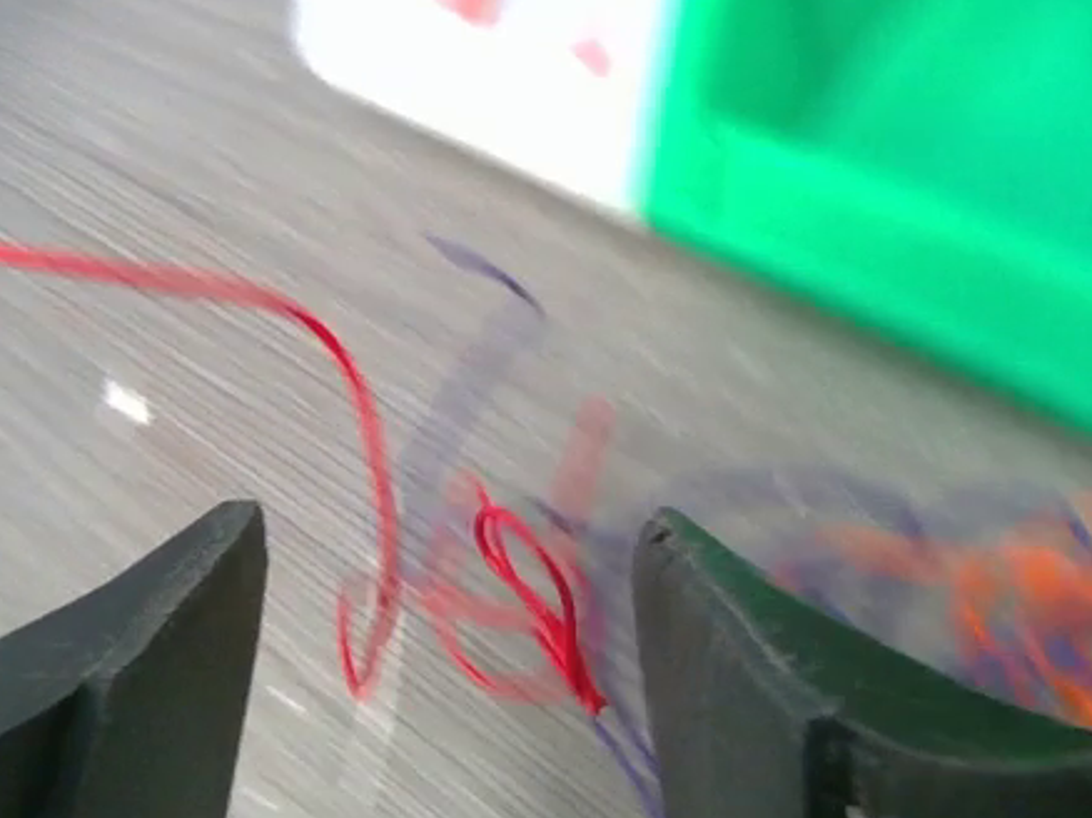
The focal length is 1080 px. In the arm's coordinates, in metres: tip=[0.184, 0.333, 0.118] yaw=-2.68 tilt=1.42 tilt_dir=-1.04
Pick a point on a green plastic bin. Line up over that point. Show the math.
Green plastic bin: pixel (1073, 13)
Spot straight below the gripper: (642, 703)
Offset right in the image ~ 0.121 m
Offset up in the image ~ 0.145 m
Image right, in the arm's axes = (cos(yaw), sin(yaw)) = (cos(-2.68), sin(-2.68)) = (-0.895, -0.445)
Image up, in the arm's axes = (-sin(yaw), cos(yaw)) = (0.445, -0.895)
Move = offset right * image right + offset up * image up = 0.121 * (-0.895, -0.445) + 0.145 * (0.445, -0.895) = (-0.044, -0.184) m
Target = tip + move = (0.184, 0.333) + (-0.044, -0.184) = (0.140, 0.149) m
Distance to move = sqrt((-0.044)**2 + (-0.184)**2) = 0.189 m
Lined up to begin with (within 0.02 m)? 0.189 >= 0.02, so no
